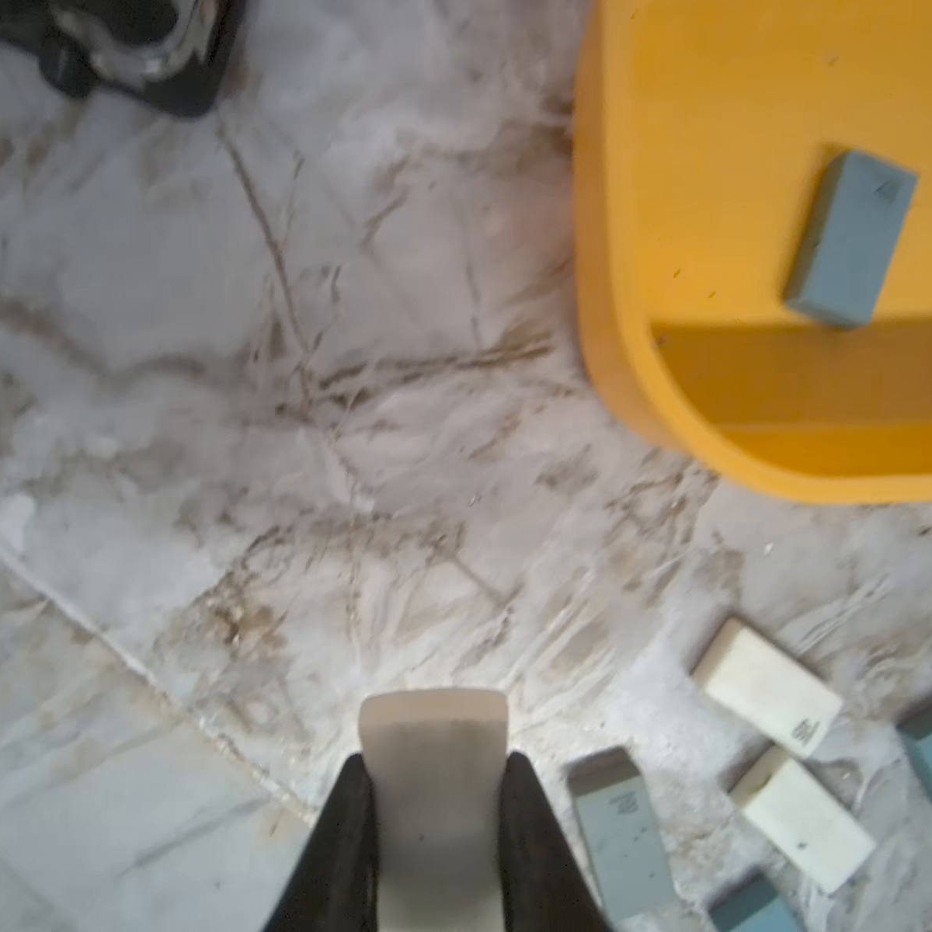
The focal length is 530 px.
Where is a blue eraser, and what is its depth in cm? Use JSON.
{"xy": [865, 196], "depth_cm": 15.7}
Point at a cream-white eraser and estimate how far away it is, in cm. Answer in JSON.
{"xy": [783, 801], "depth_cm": 17.6}
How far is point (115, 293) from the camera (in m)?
0.168
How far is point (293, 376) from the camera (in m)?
0.171
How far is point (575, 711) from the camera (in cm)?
18.2
